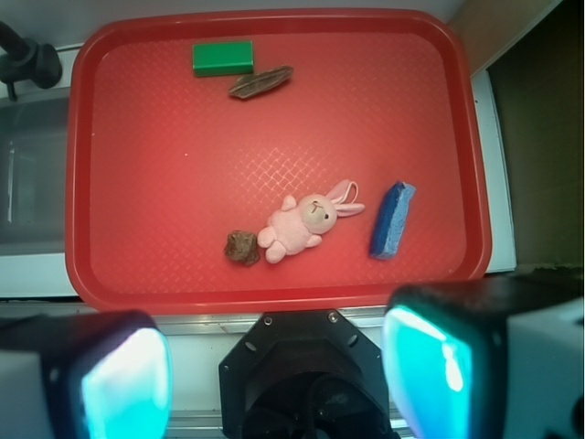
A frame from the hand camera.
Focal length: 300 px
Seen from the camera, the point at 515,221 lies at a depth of 30.6 cm.
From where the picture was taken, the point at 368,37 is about 32.0 cm away.
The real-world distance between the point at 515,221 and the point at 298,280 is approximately 24.0 cm.
